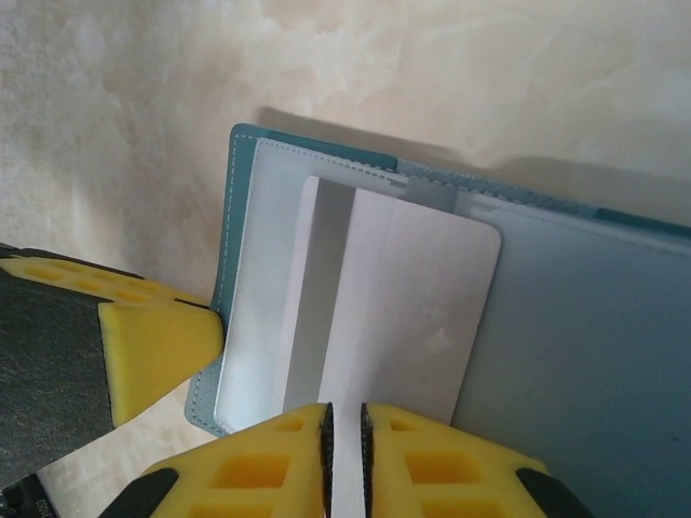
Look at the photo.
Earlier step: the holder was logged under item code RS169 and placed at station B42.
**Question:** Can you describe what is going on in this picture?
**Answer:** A gripper with yellow fingers is positioned over an open teal holder with clear, pale pockets. A whitish card with a grey stripe lies at the holder, and everything rests on a cream, marbled-looking surface. Another yellow and black piece is visible at the left edge.

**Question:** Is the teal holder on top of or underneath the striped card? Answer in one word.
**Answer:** Underneath

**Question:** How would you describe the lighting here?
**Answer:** Uneven, with soft shadows

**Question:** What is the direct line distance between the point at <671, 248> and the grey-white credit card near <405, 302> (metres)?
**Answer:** 0.047

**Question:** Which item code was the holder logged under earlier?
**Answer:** The holder was logged under item code RS169.

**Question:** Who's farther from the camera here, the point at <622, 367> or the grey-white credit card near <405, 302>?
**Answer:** grey-white credit card near <405, 302>

